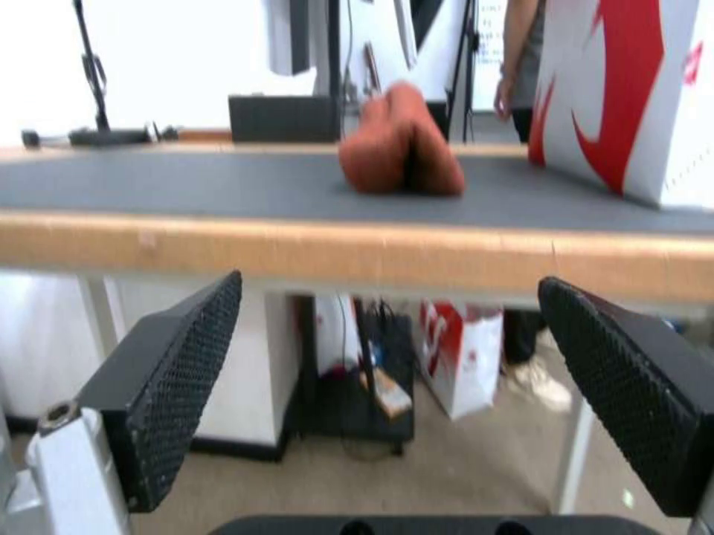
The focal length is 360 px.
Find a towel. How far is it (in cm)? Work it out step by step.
Position in the image: (401, 142)
Endpoints: (348, 182), (440, 131)
Size in pixels = sqrt((440 - 348)**2 + (182 - 131)**2) = 105 px
Real size ~ 9.4 cm
Distance = focal length * real size / size in pixels = 360 * 9.4 / 105 = 32.2 cm
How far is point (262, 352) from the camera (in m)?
1.05
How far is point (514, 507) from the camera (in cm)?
104.0
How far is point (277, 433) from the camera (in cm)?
114.7
